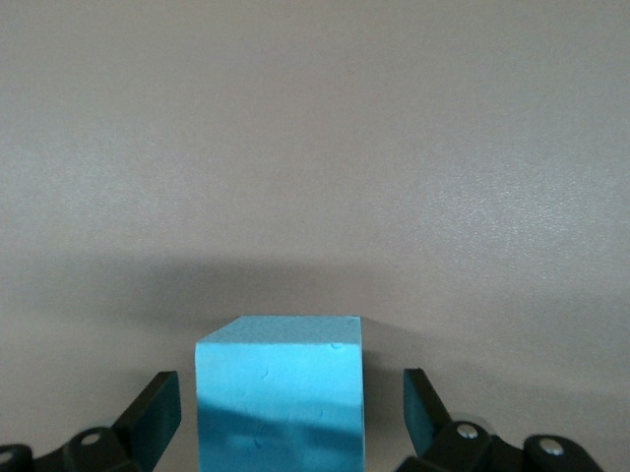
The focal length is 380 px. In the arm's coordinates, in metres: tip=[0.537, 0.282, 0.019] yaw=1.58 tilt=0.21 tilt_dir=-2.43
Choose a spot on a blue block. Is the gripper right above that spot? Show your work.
Blue block: at (281, 378)
Going straight down, the gripper lands at: (292, 376)
Offset right in the picture ≈ 0.003 m
Offset up in the picture ≈ 0.010 m
Picture right, in the arm's axes = (cos(yaw), sin(yaw)) = (cos(1.58), sin(1.58)) = (-0.009, 1.000)
Picture up, in the arm's axes = (-sin(yaw), cos(yaw)) = (-1.000, -0.009)
Move = offset right · picture right + offset up · picture up = 0.003 · (-0.009, 1.000) + 0.010 · (-1.000, -0.009) = (-0.010, 0.003) m
Goal = tip + move = (0.537, 0.282) + (-0.010, 0.003) = (0.527, 0.285) m
Distance to move = √((-0.010)² + 0.003²) = 0.010 m
Lined up (within 0.02 m)? 0.010 < 0.02, so yes
